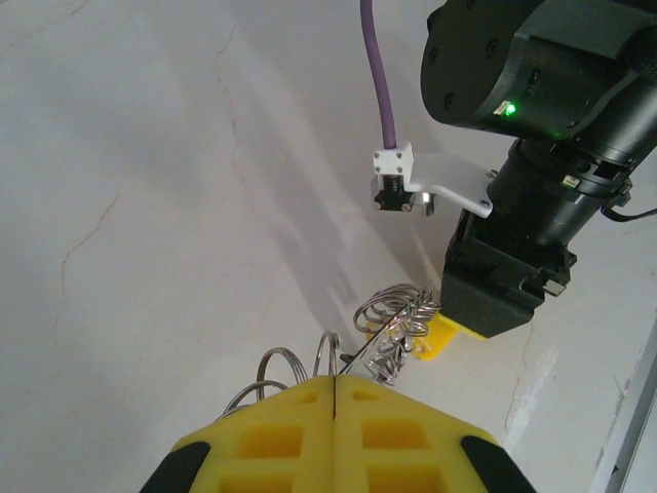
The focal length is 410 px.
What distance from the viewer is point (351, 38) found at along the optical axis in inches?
17.35

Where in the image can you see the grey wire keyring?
[272, 356]

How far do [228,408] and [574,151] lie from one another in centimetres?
26.1

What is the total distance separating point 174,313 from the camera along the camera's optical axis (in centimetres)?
30.8

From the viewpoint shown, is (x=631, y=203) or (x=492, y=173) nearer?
(x=492, y=173)

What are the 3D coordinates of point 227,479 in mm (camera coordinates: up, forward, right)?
(-33, 57, -15)

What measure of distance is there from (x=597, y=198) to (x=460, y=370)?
0.517 ft

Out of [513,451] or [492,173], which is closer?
[492,173]

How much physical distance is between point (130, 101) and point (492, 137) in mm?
355

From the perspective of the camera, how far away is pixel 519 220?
0.218 meters

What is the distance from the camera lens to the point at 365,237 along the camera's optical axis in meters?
0.343

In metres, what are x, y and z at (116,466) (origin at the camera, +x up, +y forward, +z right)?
(-0.146, 0.264, -0.141)

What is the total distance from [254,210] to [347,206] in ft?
0.265

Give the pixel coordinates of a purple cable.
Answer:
(378, 72)

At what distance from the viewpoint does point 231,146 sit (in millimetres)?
374

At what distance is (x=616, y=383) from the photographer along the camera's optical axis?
0.302 m

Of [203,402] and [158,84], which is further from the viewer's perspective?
[158,84]

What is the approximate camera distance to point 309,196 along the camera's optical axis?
35.6 cm

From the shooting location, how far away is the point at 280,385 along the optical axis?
287mm
